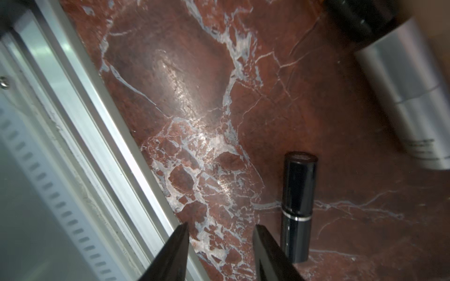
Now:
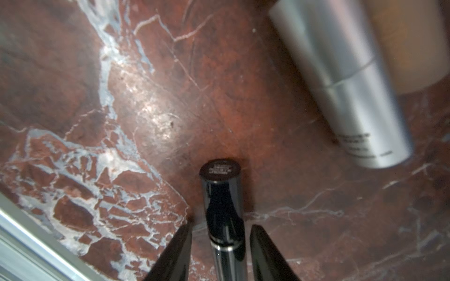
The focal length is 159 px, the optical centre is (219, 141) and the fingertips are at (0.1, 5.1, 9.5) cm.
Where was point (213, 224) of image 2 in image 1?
[290, 198]
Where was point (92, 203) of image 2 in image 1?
[196, 172]
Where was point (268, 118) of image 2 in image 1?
[341, 124]
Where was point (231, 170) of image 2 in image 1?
[310, 158]
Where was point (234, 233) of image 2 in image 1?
[305, 208]
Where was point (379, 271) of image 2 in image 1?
out of view
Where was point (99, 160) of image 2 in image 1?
[210, 142]
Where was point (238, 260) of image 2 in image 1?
[305, 232]
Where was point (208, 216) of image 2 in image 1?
[286, 191]
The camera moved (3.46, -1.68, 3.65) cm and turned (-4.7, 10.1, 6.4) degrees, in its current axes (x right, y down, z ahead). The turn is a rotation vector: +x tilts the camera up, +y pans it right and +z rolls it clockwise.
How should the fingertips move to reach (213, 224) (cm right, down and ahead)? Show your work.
In image 1: (290, 198)
Lens distortion: small
Corrected for the turn = (290, 198) rotated by (4.7, -10.1, -6.4) degrees = (262, 175)
Parallax in x = 262 - 213 = 49 px
Pixels from centre = 262 - 219 = 43 px
Depth = (focal length * move right - pixels from centre * move ahead) / parallax = (159 * 3.46 - 43 * 3.65) / 49 = (550.14 - 156.95) / 49 = 393.19 / 49 = 8.0 cm
Right of the camera ≈ -0.3 cm
Down from the camera ≈ 3.9 cm
From the fingertips = (right, down, depth) - fingertips = (-0.3, 3.9, 8.0) - (0.1, 5.1, 9.5) = (-0.4, -1.2, -1.5) cm
Between the fingers? maybe
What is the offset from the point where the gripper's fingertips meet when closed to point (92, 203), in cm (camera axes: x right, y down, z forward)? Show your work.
In image 1: (196, 172)
Lens distortion: small
Corrected for the turn = (196, 172) rotated by (4.7, -10.1, -6.4) degrees = (170, 164)
Parallax in x = 170 - 92 = 78 px
Pixels from centre = 170 - 219 = -49 px
Depth = (focal length * move right - pixels from centre * move ahead) / parallax = (159 * 3.46 - (-49) * 3.65) / 78 = (550.14 - (-178.85)) / 78 = 728.99 / 78 = 9.3 cm
Right of the camera ≈ -7.5 cm
Down from the camera ≈ 3.4 cm
From the fingertips = (right, down, depth) - fingertips = (-7.5, 3.4, 9.3) - (0.1, 5.1, 9.5) = (-7.6, -1.7, -0.2) cm
Between the fingers? no
